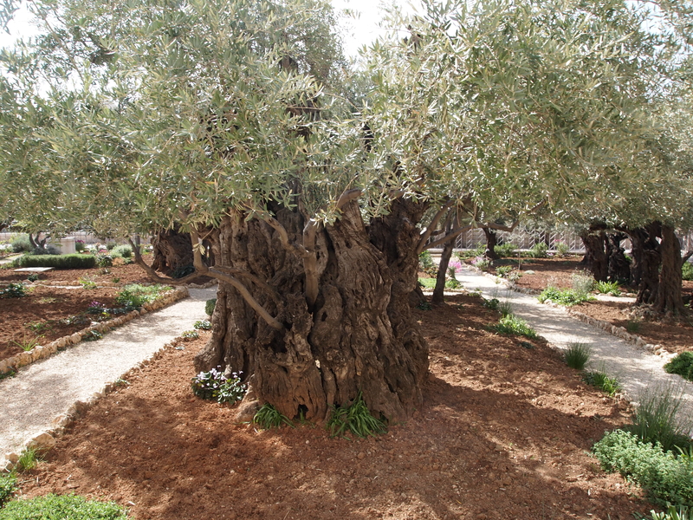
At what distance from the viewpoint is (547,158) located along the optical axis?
2941 millimetres

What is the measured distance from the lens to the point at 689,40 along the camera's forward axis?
12.1ft

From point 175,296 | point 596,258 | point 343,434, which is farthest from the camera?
point 596,258

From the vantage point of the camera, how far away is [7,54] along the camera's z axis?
12.3 ft

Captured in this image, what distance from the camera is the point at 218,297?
565 centimetres

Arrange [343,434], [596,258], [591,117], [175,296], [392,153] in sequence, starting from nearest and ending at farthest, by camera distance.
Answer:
1. [591,117]
2. [392,153]
3. [343,434]
4. [175,296]
5. [596,258]

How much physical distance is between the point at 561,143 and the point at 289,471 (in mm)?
3062

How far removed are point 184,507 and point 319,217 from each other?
2.25m

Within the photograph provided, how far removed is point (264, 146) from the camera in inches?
122

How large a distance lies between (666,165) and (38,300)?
38.2 ft

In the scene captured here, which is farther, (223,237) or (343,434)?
(223,237)

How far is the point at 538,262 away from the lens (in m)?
23.3

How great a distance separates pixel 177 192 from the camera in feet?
10.6

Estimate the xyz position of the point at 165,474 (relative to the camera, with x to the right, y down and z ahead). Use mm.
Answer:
(-1429, 1689, 3832)

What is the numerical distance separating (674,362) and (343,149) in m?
6.11

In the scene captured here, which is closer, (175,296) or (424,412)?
(424,412)

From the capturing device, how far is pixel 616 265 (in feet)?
52.4

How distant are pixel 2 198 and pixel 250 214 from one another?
228cm

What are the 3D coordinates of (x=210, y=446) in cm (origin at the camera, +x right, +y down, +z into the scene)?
(-119, 163, 425)

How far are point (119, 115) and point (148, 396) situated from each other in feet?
11.2

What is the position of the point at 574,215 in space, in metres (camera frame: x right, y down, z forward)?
(2.22, -0.43, 4.74)

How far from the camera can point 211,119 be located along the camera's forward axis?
3266mm

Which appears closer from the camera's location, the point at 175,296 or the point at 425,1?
the point at 425,1
